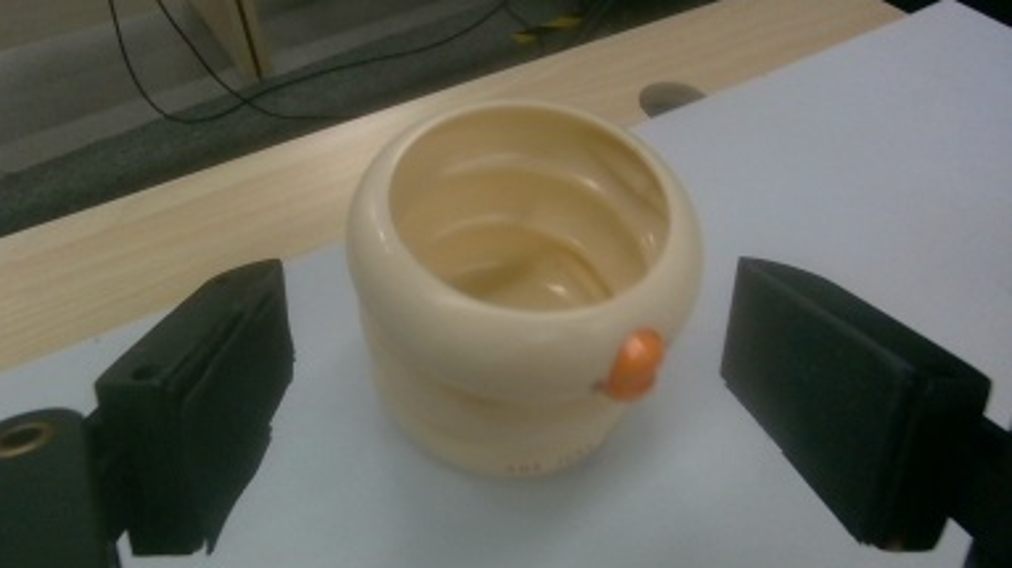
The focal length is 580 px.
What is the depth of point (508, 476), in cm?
20.4
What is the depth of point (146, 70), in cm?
139.0
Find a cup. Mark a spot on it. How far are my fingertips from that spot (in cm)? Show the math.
Where the fingertips would meet: at (501, 292), depth ≈ 11.4 cm
Cup: at (524, 233), depth ≈ 21.0 cm
Ahead = object depth − fingertip depth = 21.0 − 11.4 = 9.6 cm
Right of the fingertips ≈ 1.7 cm
Down from the fingertips ≈ -1.5 cm
Distance = √(ahead² + right² + down²) = √(9.6² + 1.7² + (-1.5)²) = 9.9 cm
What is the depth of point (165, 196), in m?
0.320
